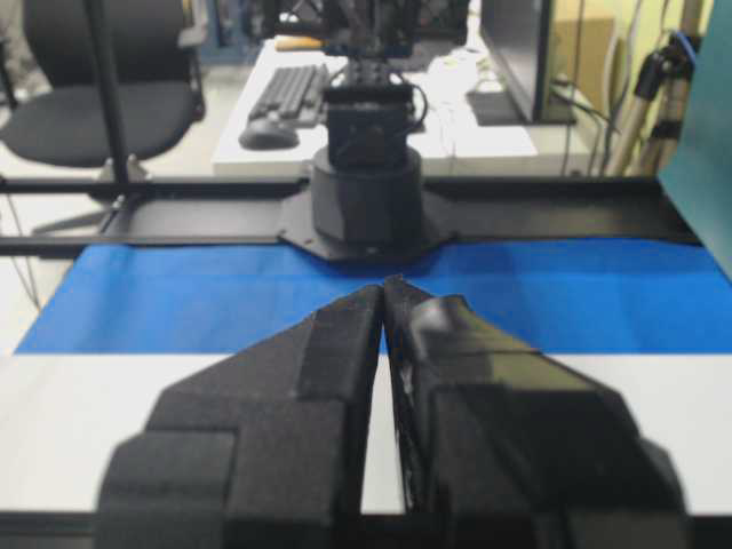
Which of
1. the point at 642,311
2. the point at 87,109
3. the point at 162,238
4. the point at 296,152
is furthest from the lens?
the point at 87,109

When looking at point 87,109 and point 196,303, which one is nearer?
point 196,303

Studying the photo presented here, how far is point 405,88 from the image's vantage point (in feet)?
2.232

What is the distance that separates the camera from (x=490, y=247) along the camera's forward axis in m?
0.765

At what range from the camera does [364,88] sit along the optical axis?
2.226 feet

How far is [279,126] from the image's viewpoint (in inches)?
48.96

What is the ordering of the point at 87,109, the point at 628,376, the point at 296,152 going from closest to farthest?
the point at 628,376 < the point at 296,152 < the point at 87,109

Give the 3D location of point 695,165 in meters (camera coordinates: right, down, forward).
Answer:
(0.338, -0.121, 0.751)

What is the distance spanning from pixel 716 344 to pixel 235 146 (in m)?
0.832

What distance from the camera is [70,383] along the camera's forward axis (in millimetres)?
487

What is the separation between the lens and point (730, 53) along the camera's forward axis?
67.8 centimetres

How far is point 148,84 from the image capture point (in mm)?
2009

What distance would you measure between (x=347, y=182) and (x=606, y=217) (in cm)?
29.7

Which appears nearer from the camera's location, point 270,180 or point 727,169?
point 727,169

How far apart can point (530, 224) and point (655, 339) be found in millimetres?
220

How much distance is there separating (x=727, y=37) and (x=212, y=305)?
1.756 ft

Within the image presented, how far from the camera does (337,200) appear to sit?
74.9cm

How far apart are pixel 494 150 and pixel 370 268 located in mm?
578

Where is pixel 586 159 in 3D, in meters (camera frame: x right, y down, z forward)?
(0.378, -0.211, 1.251)

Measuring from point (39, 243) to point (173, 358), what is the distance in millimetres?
380

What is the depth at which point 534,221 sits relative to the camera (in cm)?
81.1

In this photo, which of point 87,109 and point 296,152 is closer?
point 296,152

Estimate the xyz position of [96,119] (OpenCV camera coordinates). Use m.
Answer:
(-0.632, -0.394, 1.771)
